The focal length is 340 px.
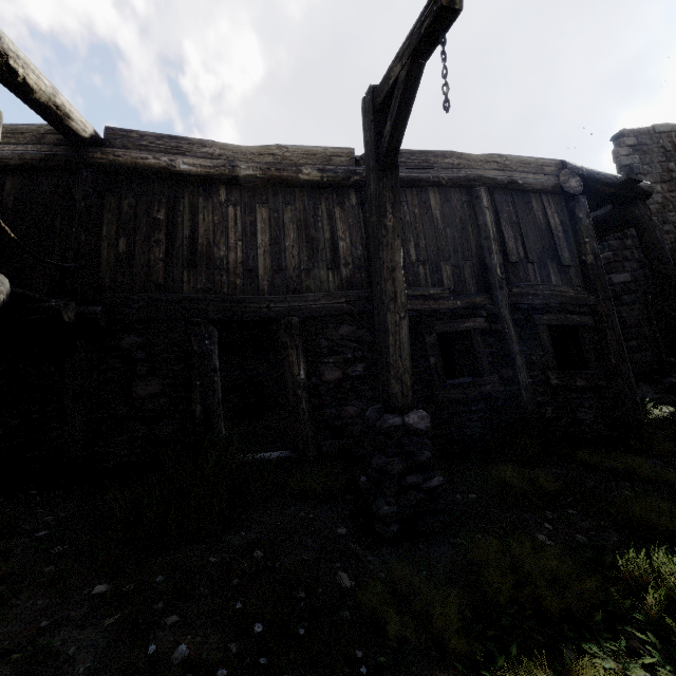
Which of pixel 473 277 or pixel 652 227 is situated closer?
pixel 473 277

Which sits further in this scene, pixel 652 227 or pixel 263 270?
pixel 652 227

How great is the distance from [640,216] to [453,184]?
4.89 meters

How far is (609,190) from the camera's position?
7727 millimetres

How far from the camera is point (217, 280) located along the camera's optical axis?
18.4 feet

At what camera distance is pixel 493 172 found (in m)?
7.05

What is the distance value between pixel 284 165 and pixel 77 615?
6425 mm

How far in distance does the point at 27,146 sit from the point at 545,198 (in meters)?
9.49

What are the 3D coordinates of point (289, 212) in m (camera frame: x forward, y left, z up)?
(6.11, 0.87, 2.26)

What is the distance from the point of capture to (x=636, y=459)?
5.32m

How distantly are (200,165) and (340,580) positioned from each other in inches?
247

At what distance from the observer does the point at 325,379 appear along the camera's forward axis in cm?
564

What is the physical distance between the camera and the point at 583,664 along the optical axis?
208 cm

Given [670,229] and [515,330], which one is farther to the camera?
[670,229]

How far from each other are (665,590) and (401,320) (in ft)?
9.88

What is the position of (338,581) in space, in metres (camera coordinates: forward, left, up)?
(2.84, 0.00, -2.05)

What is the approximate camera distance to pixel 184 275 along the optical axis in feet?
18.1

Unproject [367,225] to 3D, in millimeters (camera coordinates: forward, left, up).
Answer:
(6277, -539, 2089)

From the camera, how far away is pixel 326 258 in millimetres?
6082

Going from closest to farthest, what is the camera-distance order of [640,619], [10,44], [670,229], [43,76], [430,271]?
[640,619] → [10,44] → [43,76] → [430,271] → [670,229]

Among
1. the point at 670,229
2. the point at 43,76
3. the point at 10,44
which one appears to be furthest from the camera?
the point at 670,229

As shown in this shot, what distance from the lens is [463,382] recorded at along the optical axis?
20.1ft

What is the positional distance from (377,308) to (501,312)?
150 inches
